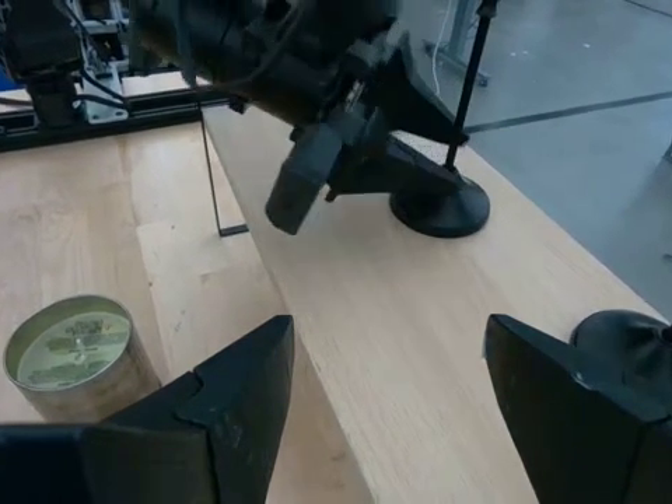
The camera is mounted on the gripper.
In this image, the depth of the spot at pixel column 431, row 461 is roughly 19.7 cm.
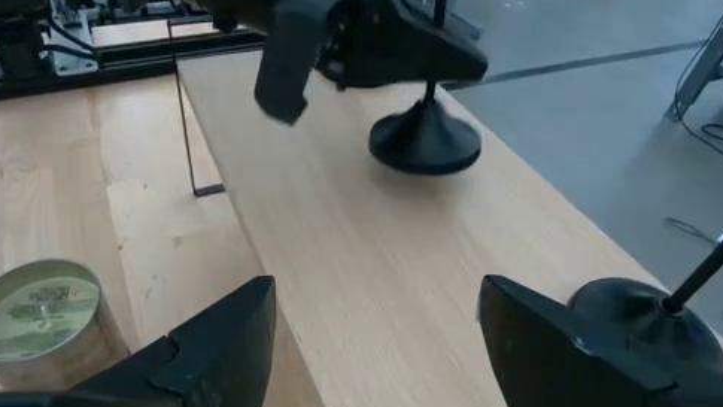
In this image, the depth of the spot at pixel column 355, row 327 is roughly 23.4 cm.
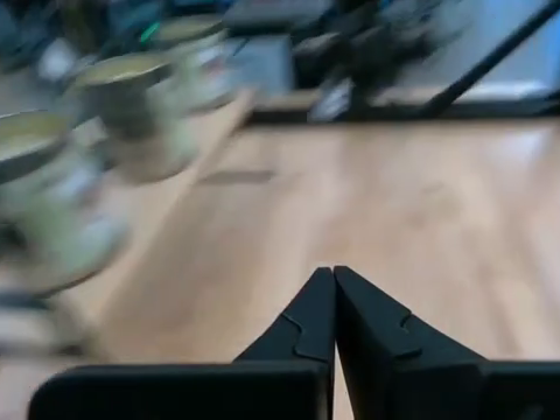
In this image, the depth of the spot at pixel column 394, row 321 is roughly 7.0 cm.
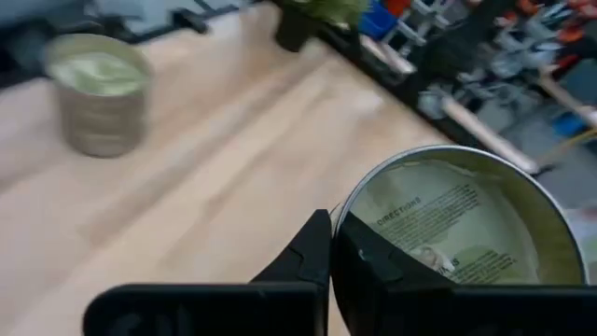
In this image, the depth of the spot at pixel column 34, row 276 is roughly 24.2 cm.
